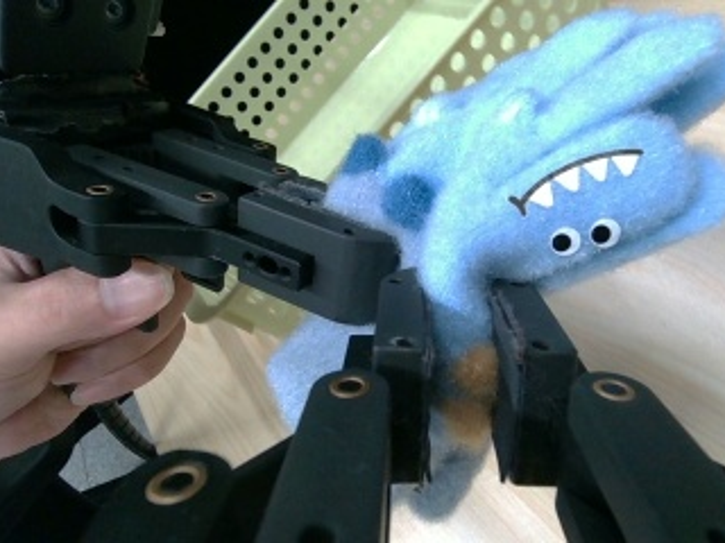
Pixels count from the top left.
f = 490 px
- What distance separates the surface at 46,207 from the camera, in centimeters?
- 12.1 centimeters
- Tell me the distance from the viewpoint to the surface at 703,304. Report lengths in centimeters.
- 18.7 centimeters
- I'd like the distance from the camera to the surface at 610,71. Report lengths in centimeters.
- 8.2 centimeters
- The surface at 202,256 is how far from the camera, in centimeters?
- 12.3 centimeters
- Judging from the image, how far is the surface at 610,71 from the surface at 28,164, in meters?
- 0.127 meters
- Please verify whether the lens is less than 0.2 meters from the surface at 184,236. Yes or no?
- yes
